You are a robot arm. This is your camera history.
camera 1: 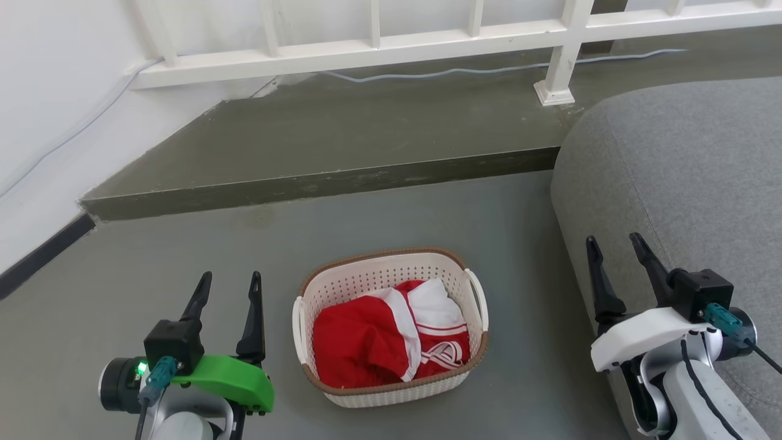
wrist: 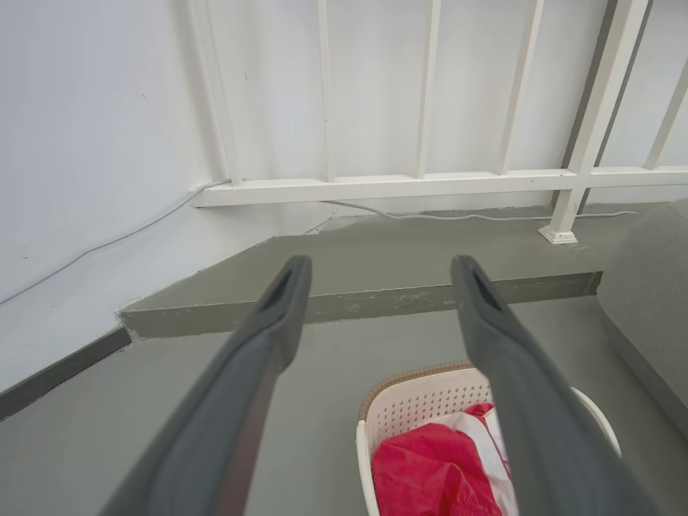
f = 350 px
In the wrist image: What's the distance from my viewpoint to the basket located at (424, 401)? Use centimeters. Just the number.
51.4
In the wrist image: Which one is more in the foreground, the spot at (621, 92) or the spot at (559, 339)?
spot at (559, 339)
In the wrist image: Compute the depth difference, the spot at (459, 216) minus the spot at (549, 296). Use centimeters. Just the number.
21.7
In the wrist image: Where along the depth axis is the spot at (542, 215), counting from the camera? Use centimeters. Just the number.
98.8
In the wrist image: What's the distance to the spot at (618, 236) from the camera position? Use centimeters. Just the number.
88.4
